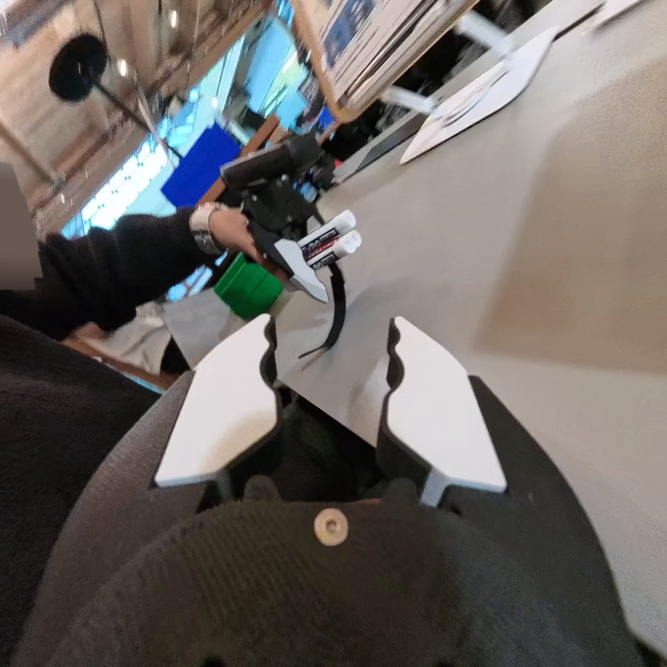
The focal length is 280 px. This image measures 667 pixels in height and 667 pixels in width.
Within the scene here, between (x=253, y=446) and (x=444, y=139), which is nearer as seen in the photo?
(x=253, y=446)

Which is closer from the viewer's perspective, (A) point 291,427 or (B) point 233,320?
(A) point 291,427

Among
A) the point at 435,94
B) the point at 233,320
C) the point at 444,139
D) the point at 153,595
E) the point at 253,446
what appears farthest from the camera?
the point at 233,320

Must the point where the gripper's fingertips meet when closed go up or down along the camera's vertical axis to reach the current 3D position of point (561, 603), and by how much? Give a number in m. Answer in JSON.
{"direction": "down", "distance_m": 0.050}

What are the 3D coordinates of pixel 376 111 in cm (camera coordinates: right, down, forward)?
(32.4, -166.6, 209.8)

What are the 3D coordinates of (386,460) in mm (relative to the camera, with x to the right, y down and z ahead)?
(14, 34, 76)

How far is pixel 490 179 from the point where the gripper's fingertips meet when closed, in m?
0.29

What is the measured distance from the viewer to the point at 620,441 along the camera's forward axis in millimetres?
129

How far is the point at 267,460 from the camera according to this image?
7.2cm

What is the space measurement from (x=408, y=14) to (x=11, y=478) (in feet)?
1.92

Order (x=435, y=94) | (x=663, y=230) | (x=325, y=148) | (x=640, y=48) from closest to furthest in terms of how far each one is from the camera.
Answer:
(x=663, y=230), (x=640, y=48), (x=435, y=94), (x=325, y=148)

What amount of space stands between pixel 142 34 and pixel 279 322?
6491mm

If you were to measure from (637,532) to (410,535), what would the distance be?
13.1cm

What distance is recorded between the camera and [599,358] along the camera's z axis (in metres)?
0.15

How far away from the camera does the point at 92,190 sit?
4981 mm

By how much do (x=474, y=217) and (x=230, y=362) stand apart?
302mm

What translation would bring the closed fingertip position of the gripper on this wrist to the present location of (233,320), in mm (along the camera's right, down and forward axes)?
(-312, -34, 727)

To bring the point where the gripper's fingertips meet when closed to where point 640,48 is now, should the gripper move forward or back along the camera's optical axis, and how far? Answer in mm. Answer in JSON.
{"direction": "forward", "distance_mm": 113}

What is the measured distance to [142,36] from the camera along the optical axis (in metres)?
4.30

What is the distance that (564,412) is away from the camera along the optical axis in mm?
149

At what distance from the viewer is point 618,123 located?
229mm

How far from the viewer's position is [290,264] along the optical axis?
0.32m

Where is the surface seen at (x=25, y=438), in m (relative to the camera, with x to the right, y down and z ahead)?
(-0.203, 0.069, 0.184)

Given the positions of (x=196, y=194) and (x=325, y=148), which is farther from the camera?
(x=325, y=148)

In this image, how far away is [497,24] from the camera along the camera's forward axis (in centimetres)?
241.9

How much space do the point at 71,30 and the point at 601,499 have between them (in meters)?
5.74

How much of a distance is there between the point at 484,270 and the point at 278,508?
25.5cm
